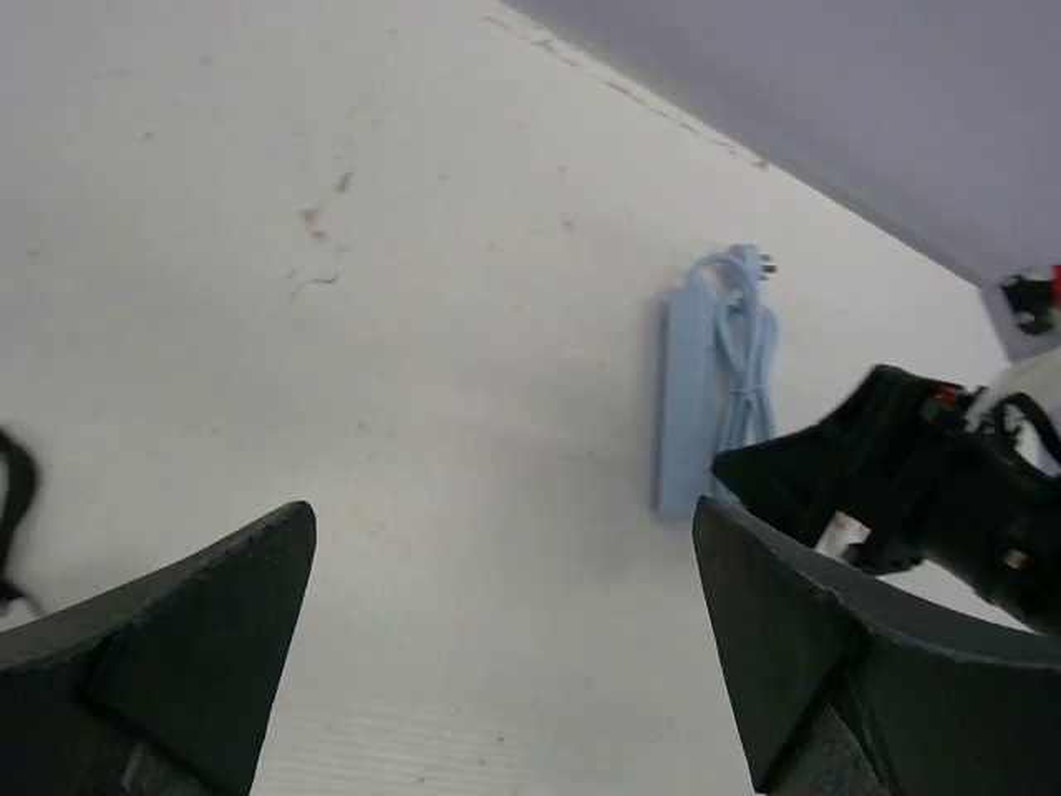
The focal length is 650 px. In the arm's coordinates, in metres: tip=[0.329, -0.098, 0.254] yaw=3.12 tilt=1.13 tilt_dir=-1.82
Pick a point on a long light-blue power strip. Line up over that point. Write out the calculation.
Long light-blue power strip: at (720, 322)
Going straight down, the gripper lands at: (327, 537)
Error right in the picture ~ 0.278 m
Error up in the picture ~ 0.167 m
Picture right, in the arm's axes = (cos(yaw), sin(yaw)) = (cos(3.12), sin(3.12)) = (-1.000, 0.022)
Picture up, in the arm's axes = (-sin(yaw), cos(yaw)) = (-0.022, -1.000)
Move = error right * picture right + error up * picture up = 0.278 * (-1.000, 0.022) + 0.167 * (-0.022, -1.000) = (-0.282, -0.161) m
New position = tip + move = (0.329, -0.098) + (-0.282, -0.161) = (0.047, -0.259) m
Length of the move = sqrt((-0.282)**2 + (-0.161)**2) = 0.325 m
Lined up already (within 0.02 m)? 0.325 >= 0.02, so no
